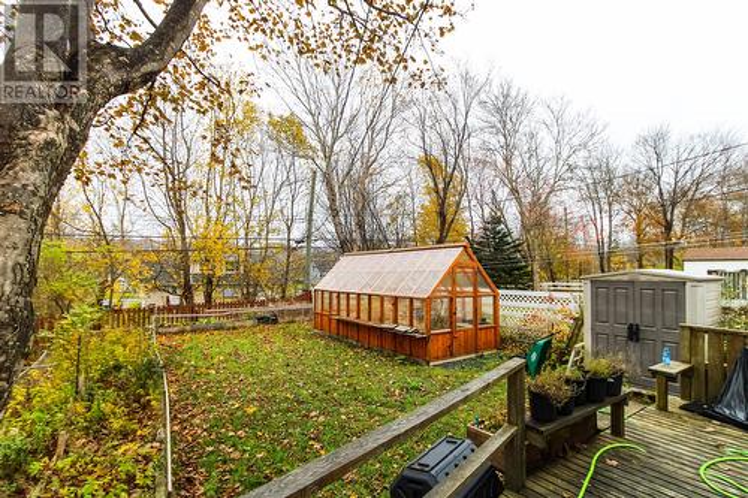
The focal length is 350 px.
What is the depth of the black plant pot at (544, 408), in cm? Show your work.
Edge pixels: (542, 393), (542, 423)
Actual size ≈ 25.3 cm
Apparent size = 423 − 393 = 30 px
Distance = focal length × actual size ÷ apparent size = 350 × 25.3 ÷ 30 = 295.2 cm
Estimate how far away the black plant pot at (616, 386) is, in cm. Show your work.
Edge pixels: (615, 374), (615, 396)
Actual size ≈ 21.7 cm
Apparent size = 396 − 374 = 22 px
Distance = focal length × actual size ÷ apparent size = 350 × 21.7 ÷ 22 = 345.2 cm
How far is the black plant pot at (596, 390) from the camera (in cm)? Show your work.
Edge pixels: (596, 377), (596, 402)
Actual size ≈ 24.4 cm
Apparent size = 402 − 377 = 25 px
Distance = focal length × actual size ÷ apparent size = 350 × 24.4 ÷ 25 = 341.6 cm
